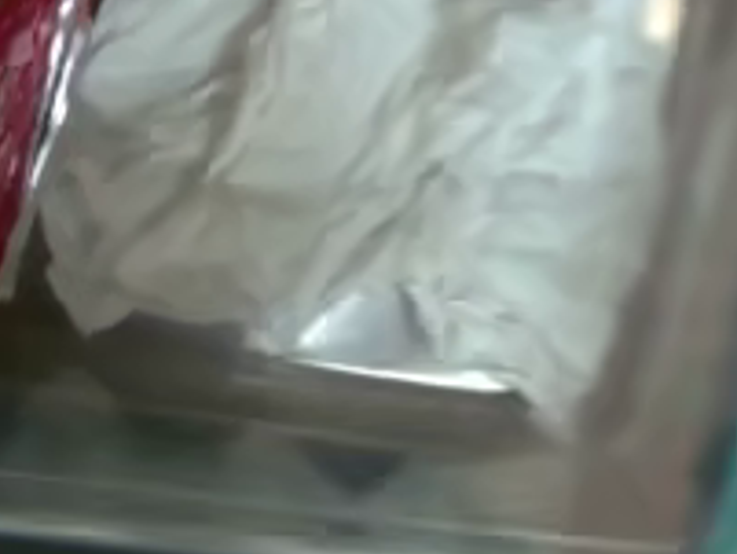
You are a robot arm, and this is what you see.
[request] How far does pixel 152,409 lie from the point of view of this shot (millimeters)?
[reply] 325
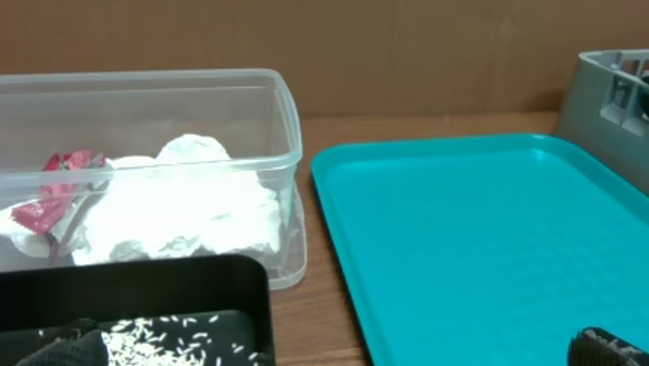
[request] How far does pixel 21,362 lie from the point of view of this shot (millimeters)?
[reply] 74
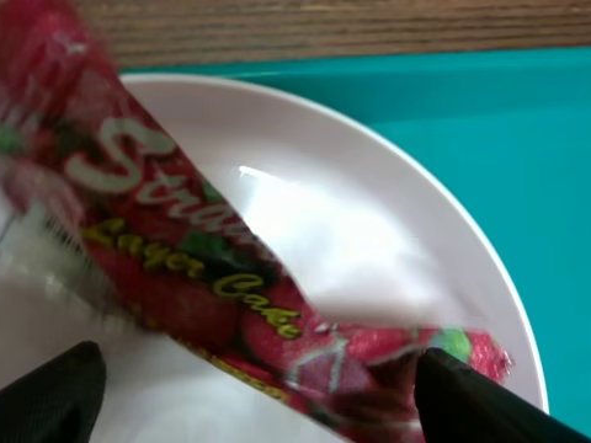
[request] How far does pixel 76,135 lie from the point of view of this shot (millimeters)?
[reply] 71
